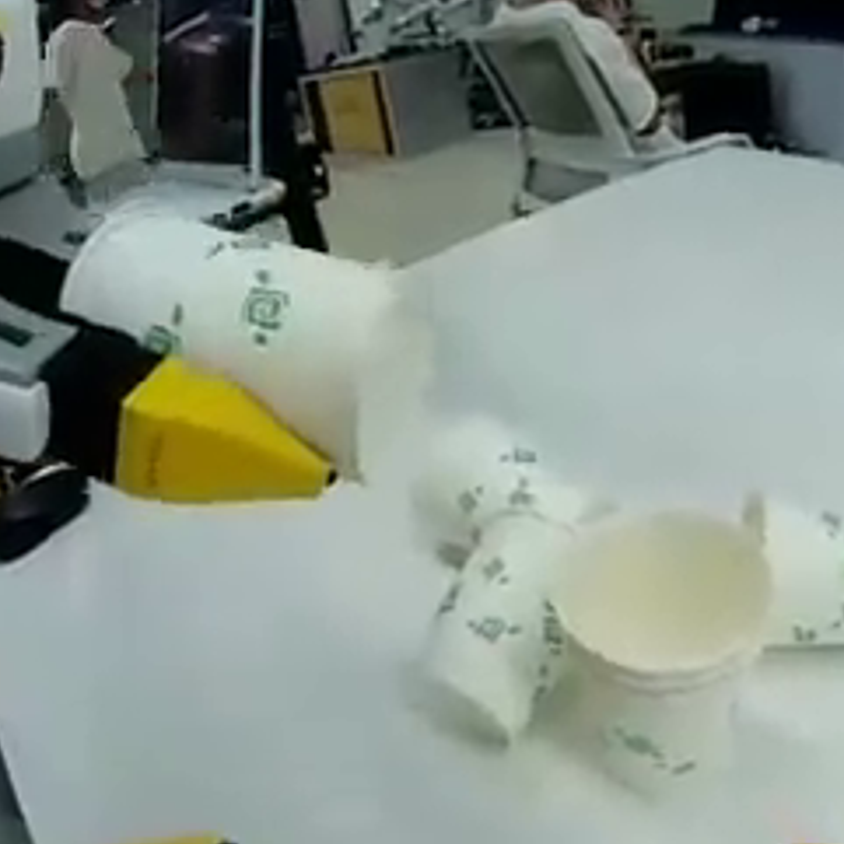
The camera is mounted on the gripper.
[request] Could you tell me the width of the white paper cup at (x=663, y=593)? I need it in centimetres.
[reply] 6.0 centimetres
